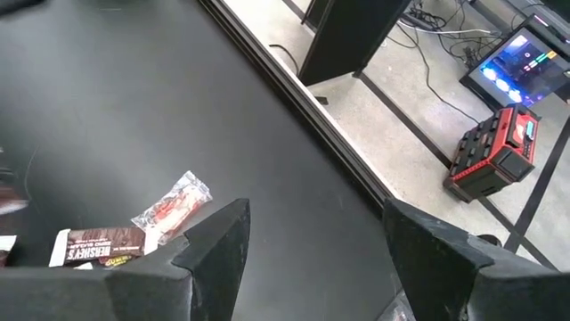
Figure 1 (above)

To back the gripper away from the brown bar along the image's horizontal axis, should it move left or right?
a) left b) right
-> b
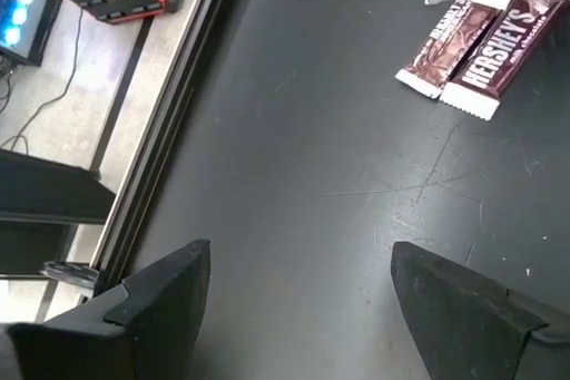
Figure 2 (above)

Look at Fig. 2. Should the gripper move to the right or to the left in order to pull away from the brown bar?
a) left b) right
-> a
